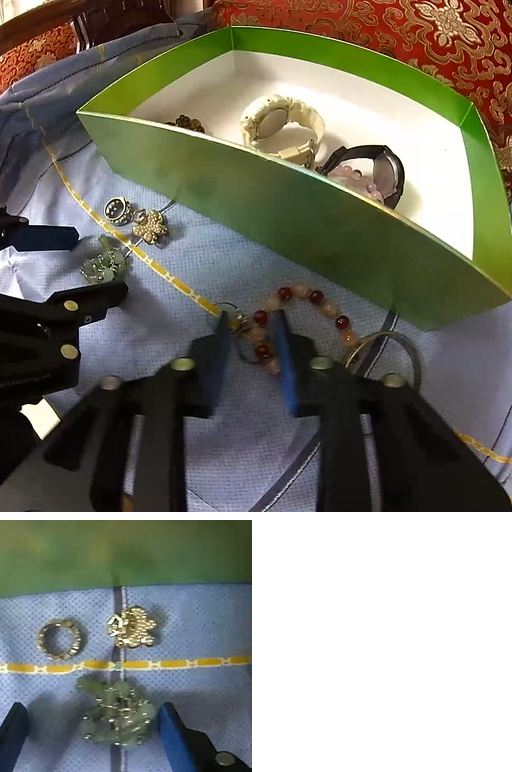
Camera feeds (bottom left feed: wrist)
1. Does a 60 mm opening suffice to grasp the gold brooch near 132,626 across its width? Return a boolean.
True
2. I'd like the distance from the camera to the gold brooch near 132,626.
0.127 m or so.
